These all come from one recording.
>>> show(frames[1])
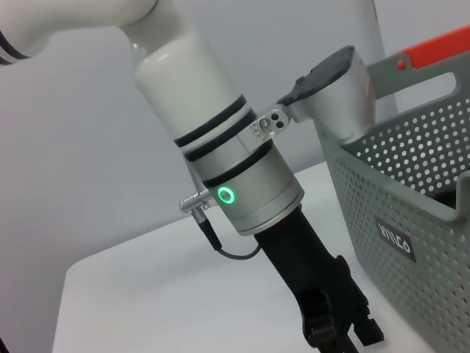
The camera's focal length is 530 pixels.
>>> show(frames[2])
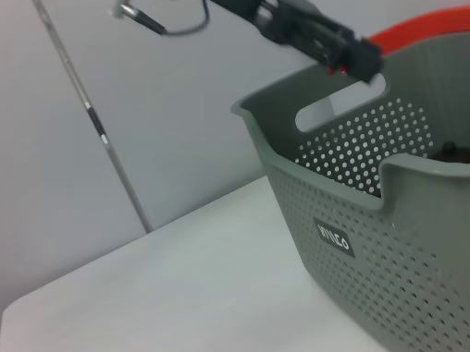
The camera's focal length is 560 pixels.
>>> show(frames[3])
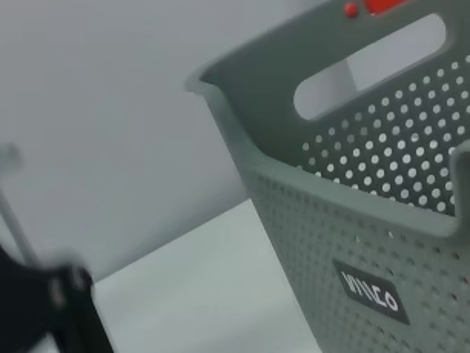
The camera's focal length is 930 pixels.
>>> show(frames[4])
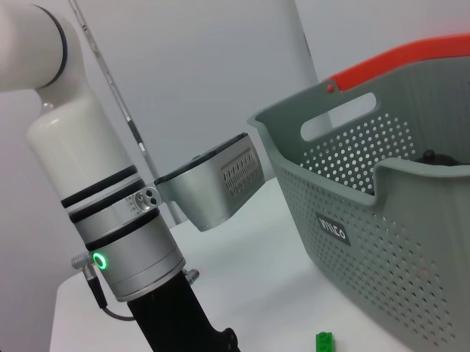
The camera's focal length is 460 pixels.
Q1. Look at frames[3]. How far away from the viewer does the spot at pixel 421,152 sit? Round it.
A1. about 62cm

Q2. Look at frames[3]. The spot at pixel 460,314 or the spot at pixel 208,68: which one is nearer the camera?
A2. the spot at pixel 460,314

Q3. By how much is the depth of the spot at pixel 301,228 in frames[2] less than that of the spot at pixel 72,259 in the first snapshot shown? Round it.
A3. 35cm

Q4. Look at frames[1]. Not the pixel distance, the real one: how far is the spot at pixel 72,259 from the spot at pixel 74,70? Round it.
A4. about 30cm

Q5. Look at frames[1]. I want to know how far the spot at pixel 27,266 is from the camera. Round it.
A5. about 85cm

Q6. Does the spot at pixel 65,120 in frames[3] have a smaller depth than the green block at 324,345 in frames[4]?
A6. no

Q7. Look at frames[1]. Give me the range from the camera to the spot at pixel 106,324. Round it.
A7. about 64cm

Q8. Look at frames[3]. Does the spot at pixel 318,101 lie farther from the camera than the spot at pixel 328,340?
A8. yes

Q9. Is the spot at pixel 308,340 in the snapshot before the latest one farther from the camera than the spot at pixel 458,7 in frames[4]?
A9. yes

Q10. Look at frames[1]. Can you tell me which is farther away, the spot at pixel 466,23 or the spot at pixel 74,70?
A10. the spot at pixel 74,70

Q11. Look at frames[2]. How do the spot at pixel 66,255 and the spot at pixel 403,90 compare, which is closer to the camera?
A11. the spot at pixel 403,90

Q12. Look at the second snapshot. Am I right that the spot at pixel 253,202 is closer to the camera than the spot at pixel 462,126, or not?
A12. no

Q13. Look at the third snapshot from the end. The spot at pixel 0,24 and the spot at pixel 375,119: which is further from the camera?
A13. the spot at pixel 0,24

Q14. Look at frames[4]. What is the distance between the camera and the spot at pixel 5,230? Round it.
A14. about 79cm

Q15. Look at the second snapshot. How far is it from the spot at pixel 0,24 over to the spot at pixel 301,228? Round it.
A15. about 48cm

